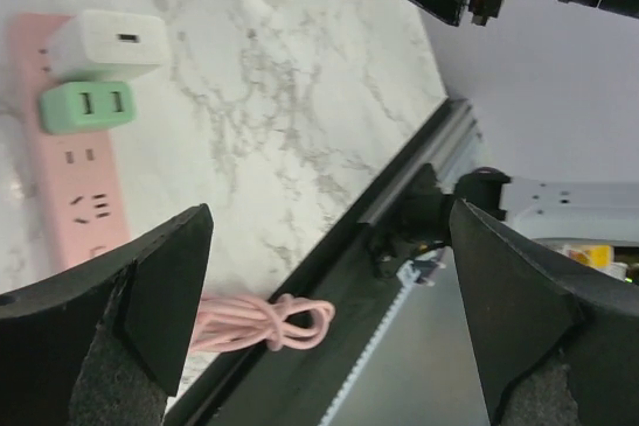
What is the camera-frame offset (left/right, up/down, forward/back) of the pink power strip located at (75, 165) relative to the white adapter located at (101, 44)?
A: left 1.4 inches; up 2.7 inches; forward 1.4 inches
B: right 1.4 inches; down 2.7 inches; forward 1.4 inches
C: right 1.4 inches; up 2.7 inches; forward 1.4 inches
D: left 1.4 inches; down 2.7 inches; forward 1.4 inches
D
If the goal is to move the gripper toward the green plug, is the correct sideways direction left or right?
A: left
B: right
A
